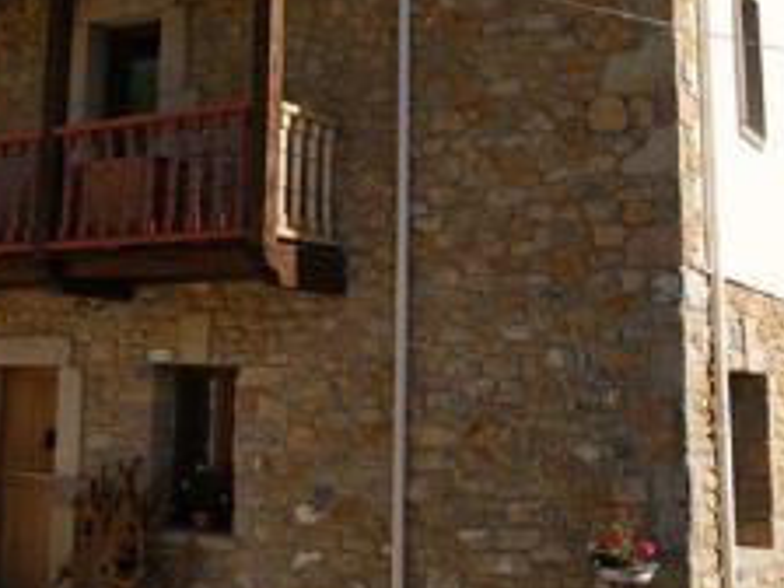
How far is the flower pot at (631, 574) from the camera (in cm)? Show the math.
Endpoints: (594, 571), (660, 567)
Actual size ≈ 32.9 cm
Size in pixels = √((660 - 594)² + (571 - 567)²) = 66 px
Focal length ≈ 1190 px
Distance = focal length · actual size / size in pixels = 1190 · 32.9 / 66 = 593.2 cm
